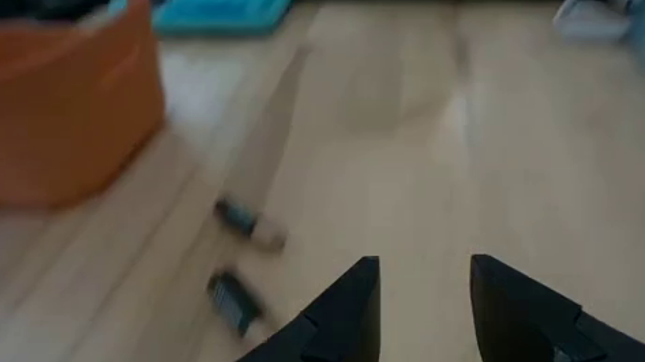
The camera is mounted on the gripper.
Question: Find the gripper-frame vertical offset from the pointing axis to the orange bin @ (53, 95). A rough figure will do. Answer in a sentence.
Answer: In the end effector's frame, the vertical correction needed to align with the orange bin @ (53, 95) is 3 centimeters up.

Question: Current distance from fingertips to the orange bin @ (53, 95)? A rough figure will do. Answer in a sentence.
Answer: The distance from the fingertips to the orange bin is 19 centimeters.

